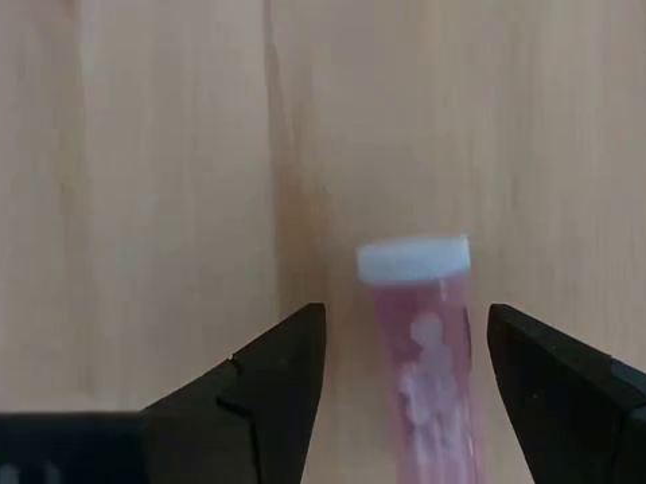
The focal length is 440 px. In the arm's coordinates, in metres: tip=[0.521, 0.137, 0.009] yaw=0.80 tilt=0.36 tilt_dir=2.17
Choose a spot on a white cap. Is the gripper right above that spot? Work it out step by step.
White cap: pixel (415, 260)
Spot straight below the gripper: (412, 314)
Gap right in the picture: about 0.000 m
Gap up in the picture: about 0.014 m
Picture right, in the arm's axes = (cos(yaw), sin(yaw)) = (cos(0.80), sin(0.80)) = (0.697, 0.717)
Picture up, in the arm's axes = (-sin(yaw), cos(yaw)) = (-0.717, 0.697)
Move = gap right * picture right + gap up * picture up = 0.000 * (0.697, 0.717) + 0.014 * (-0.717, 0.697) = (-0.010, 0.010) m
Target = tip + move = (0.521, 0.137) + (-0.010, 0.010) = (0.511, 0.147) m
Distance to move = sqrt((-0.010)^2 + 0.010^2) = 0.014 m
Lined up (within 0.02 m)? 0.014 < 0.02, so yes
